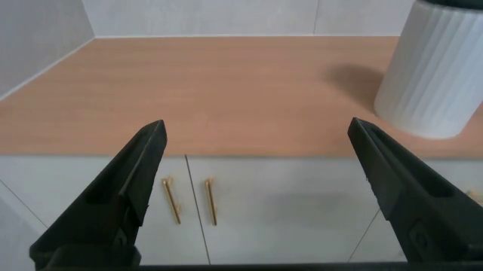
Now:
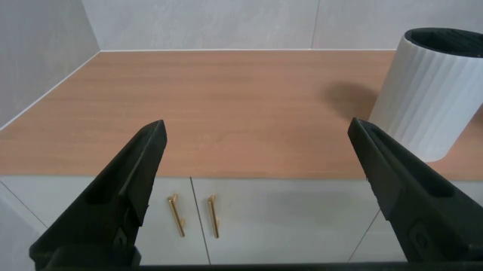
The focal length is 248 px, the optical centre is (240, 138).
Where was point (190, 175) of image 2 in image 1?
[185, 153]
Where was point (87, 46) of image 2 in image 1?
[81, 31]
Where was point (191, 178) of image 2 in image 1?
[186, 156]
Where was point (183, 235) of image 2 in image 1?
[178, 223]
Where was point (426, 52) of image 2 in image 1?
[442, 14]
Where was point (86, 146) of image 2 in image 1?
[75, 125]
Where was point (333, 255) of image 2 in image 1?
[337, 246]
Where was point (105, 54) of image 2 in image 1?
[100, 40]
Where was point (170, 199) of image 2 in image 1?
[165, 181]
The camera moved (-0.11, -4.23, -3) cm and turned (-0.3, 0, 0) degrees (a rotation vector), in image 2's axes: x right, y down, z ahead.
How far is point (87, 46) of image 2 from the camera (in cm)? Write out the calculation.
Match in image 1: (81, 31)
Lens distortion: small
Without the rotation = (81, 31) rotated by (0.3, 0, 0) degrees = (81, 29)
Parallax in y = 29 − 46 = -17 px
Pixels from centre = 29 − 138 = -109 px
Depth = (focal length × move down − pixels from centre × move ahead) ÷ parallax = (248 × (-4.23) − (-109) × (-3)) ÷ (-17) = (-1049.04 − 327) ÷ (-17) = -1376.04 ÷ (-17) = 80.9 cm
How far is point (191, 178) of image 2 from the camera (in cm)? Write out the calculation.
Match in image 1: (186, 156)
Lens distortion: small
Without the rotation = (186, 156) rotated by (0.3, 0, 0) degrees = (186, 155)
Parallax in y = 155 − 178 = -23 px
Pixels from centre = 155 − 138 = 17 px
Depth = (focal length × move down − pixels from centre × move ahead) ÷ parallax = (248 × (-4.23) − 17 × (-3)) ÷ (-23) = (-1049.04 − (-51)) ÷ (-23) = -998.04 ÷ (-23) = 43.4 cm
